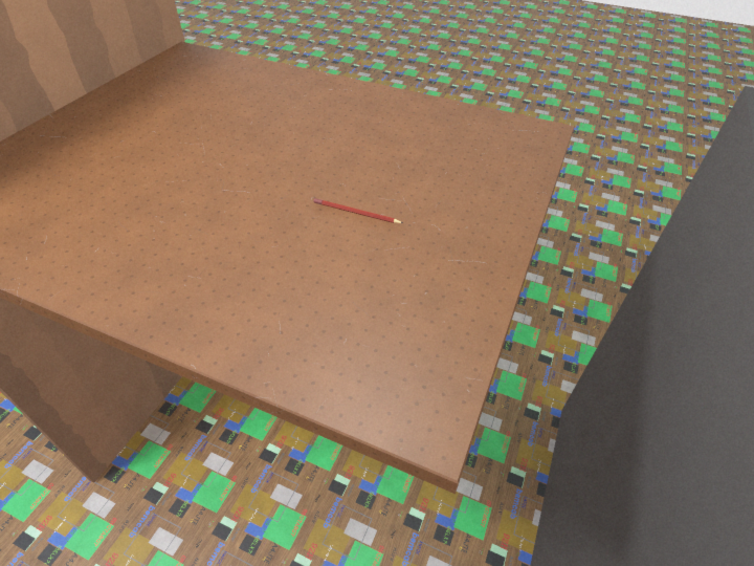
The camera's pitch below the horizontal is 47°.
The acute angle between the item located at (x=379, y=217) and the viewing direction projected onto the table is 70°.
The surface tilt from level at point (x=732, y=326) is 90°.
